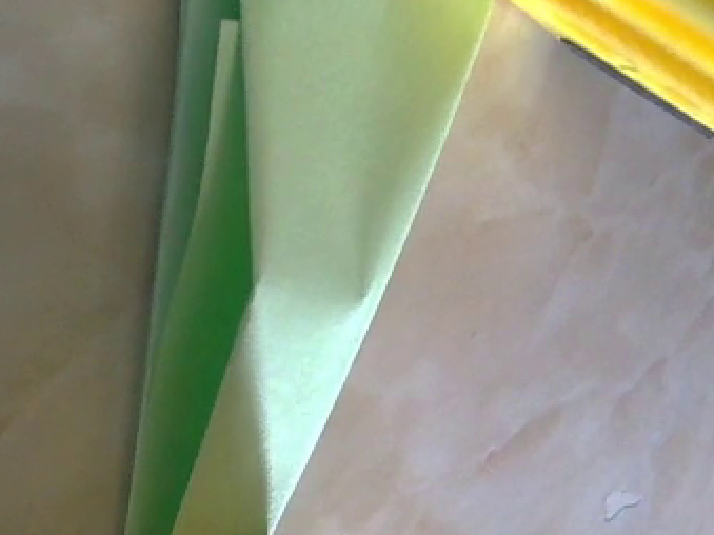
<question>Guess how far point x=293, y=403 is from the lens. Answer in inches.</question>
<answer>about 3.5 in</answer>
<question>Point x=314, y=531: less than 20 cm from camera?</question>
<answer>yes</answer>
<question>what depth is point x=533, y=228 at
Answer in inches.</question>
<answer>about 4.7 in</answer>
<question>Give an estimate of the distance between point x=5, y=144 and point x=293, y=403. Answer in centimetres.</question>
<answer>about 4.1 cm</answer>
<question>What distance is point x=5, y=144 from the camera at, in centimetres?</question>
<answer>about 6.2 cm</answer>
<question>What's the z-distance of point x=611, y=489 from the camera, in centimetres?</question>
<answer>about 16.6 cm</answer>
